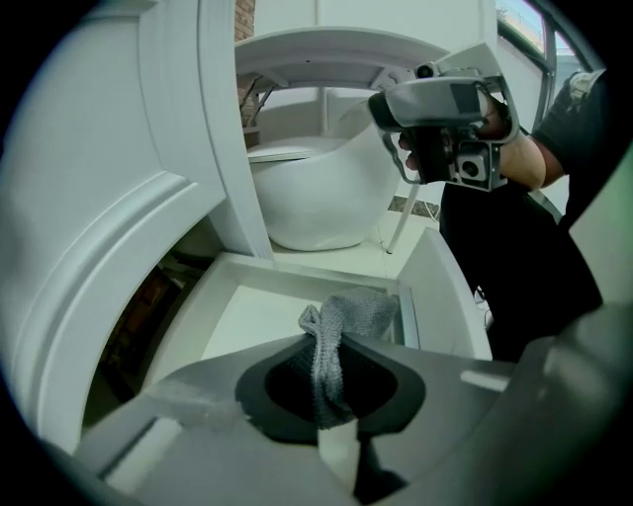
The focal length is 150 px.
From where the picture was taken, the cloth at pixel (349, 314) is about 11.4 cm away.
From where the picture was taken, the drawer at pixel (262, 310) is about 19.1 cm away.
From where the picture was taken, point (236, 187) is about 14.6 cm away.
From where the picture was taken, point (352, 279) is about 16.5 cm away.
From where the picture was taken, point (243, 171) is about 15.0 cm away.
